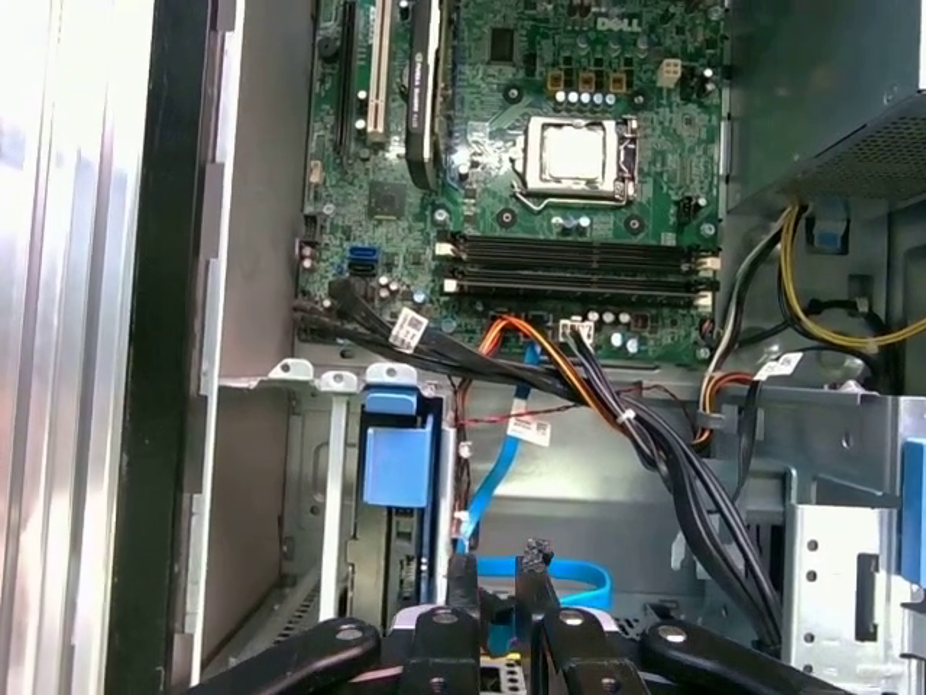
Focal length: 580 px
To get to the processor socket, must the blue bracket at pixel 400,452 move right or left in the picture? -> right
From what you can see, is the processor socket too wide to fit between fingers opened to 0.06 meters? -> No.
Seen from the camera, does the motherboard at pixel 512,158 have to move closer or farther to get over to the blue bracket? -> closer
In the image, is the blue bracket down or up with respect to the motherboard at pixel 512,158? -> down
From where the camera sits, is the blue bracket closer or farther than the processor socket? -> closer
quick one: in the image, would the processor socket go down or up to get to the blue bracket? -> down
